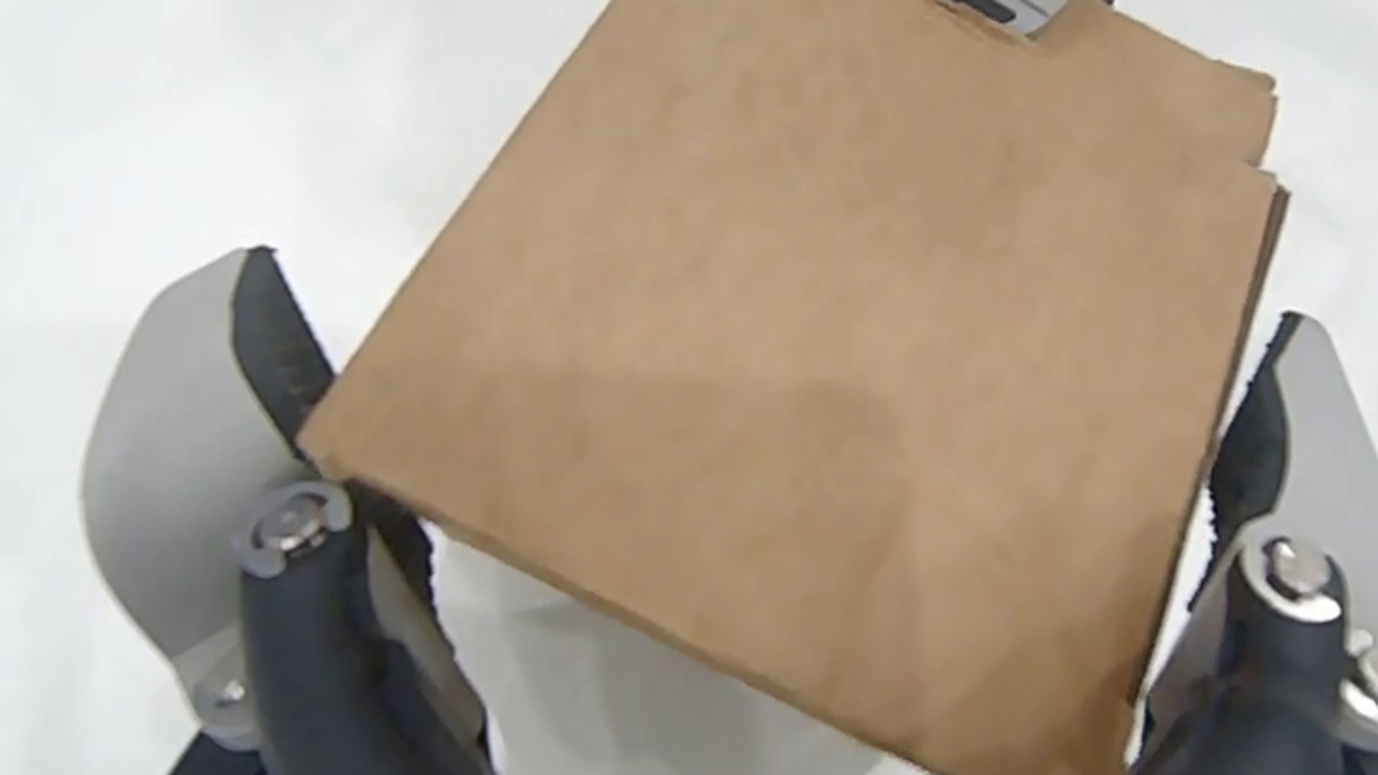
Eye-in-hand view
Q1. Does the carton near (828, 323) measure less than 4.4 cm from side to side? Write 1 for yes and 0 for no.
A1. 0

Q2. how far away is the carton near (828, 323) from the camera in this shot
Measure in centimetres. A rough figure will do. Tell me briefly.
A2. 9 cm from the camera.

